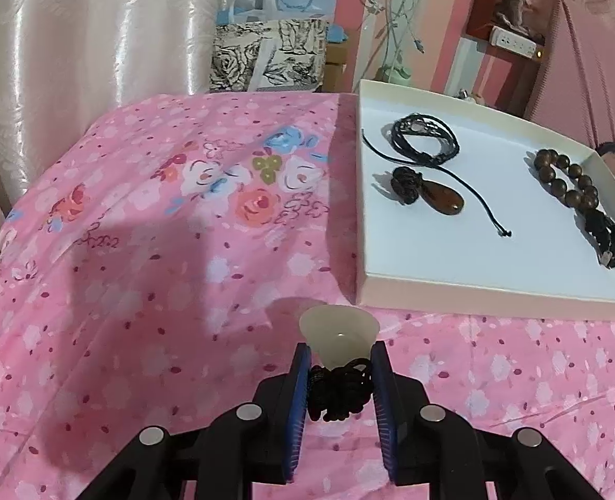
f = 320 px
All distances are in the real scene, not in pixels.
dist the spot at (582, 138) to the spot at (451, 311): 102.0 cm
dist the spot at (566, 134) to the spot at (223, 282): 106.2 cm
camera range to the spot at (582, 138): 69.8 cm
